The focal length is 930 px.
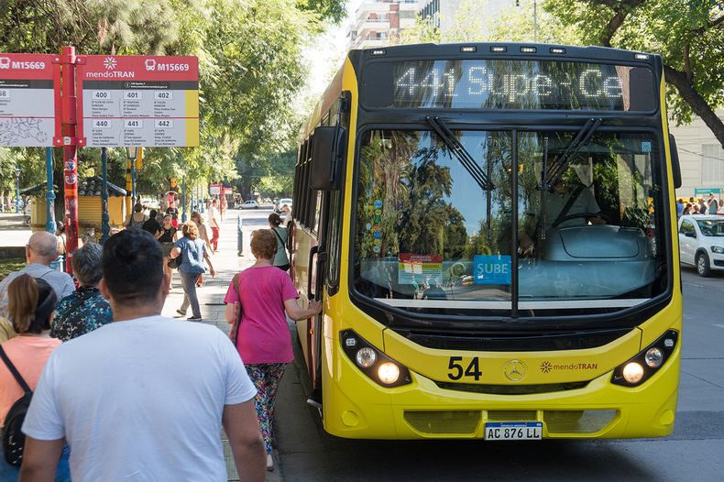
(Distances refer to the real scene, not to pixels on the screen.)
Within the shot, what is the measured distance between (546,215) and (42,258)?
3275mm

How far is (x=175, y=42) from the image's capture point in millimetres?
16047

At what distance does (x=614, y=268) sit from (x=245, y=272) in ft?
8.18

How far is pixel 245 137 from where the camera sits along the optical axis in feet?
77.7

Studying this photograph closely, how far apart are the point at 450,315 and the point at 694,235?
19552 mm

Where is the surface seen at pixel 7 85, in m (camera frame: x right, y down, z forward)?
(-4.43, -1.94, 11.61)

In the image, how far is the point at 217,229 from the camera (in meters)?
29.5

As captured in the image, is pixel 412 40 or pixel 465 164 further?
pixel 412 40

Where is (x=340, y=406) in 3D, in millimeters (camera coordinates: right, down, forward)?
(-138, 1057, 5926)

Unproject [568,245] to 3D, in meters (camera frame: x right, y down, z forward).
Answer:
(1.36, 0.03, 6.11)

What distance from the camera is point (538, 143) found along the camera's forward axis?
20.0ft

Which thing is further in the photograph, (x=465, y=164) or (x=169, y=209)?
(x=169, y=209)

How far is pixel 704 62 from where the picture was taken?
80.2 feet

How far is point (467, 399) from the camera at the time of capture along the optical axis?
5809 mm

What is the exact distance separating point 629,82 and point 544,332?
5.97 ft

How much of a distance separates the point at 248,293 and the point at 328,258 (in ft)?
1.96

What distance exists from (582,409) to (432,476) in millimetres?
1204

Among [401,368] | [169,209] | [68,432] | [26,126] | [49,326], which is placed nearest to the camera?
[68,432]

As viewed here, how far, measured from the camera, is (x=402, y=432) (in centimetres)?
589

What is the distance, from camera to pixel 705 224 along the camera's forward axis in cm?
2364

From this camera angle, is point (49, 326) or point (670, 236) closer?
point (49, 326)

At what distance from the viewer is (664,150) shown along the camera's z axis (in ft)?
20.5

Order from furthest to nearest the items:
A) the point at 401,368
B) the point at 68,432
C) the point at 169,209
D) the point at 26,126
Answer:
1. the point at 169,209
2. the point at 26,126
3. the point at 401,368
4. the point at 68,432
